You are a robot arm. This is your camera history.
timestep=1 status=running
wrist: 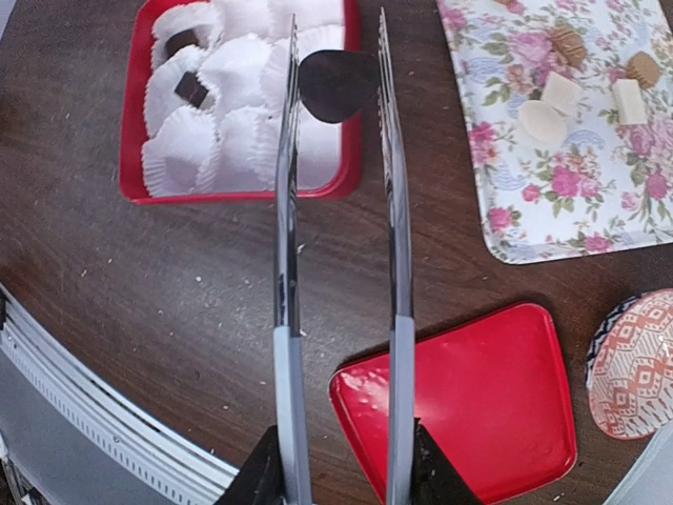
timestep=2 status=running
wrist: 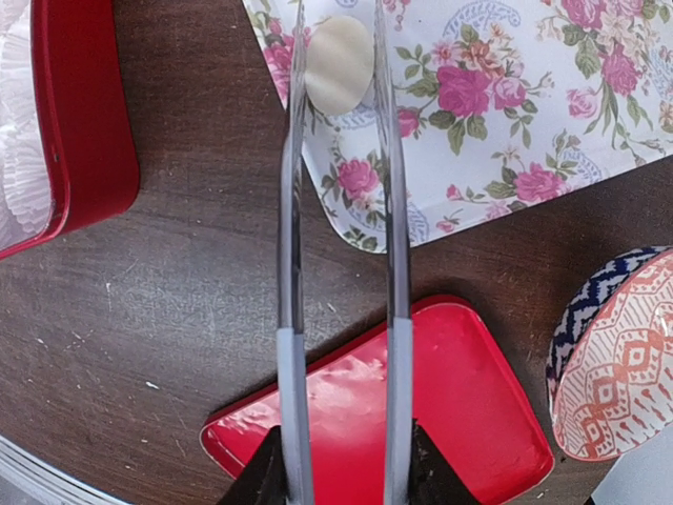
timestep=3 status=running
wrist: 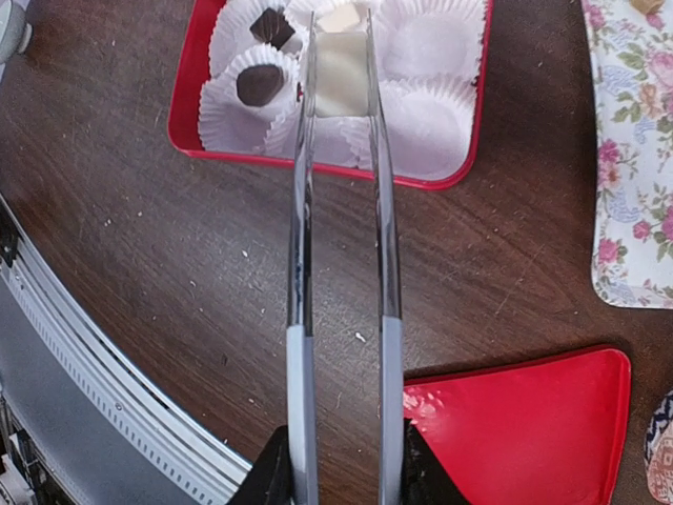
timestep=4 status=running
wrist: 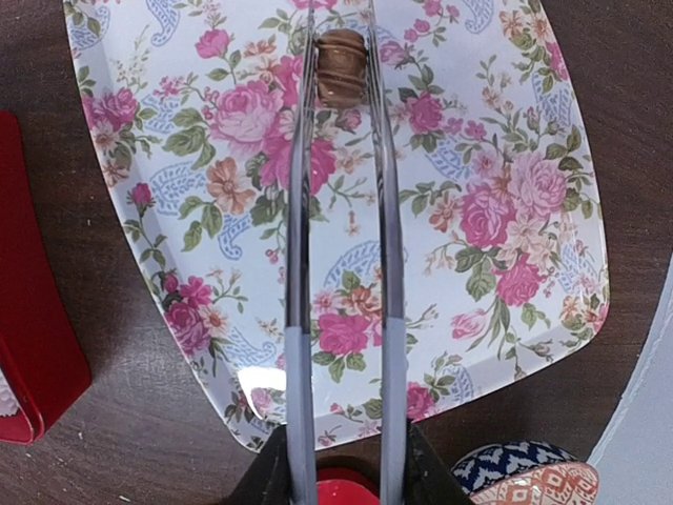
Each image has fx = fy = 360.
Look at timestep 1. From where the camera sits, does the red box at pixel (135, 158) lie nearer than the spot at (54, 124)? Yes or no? yes
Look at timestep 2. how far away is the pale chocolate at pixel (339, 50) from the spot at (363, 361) That's roughly 144 millimetres.
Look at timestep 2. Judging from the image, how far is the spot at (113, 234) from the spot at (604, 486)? Roughly 497 millimetres.
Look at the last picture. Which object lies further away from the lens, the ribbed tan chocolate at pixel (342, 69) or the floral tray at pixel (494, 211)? My answer is the floral tray.
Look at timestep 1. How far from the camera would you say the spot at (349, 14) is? Close to 211 millimetres.
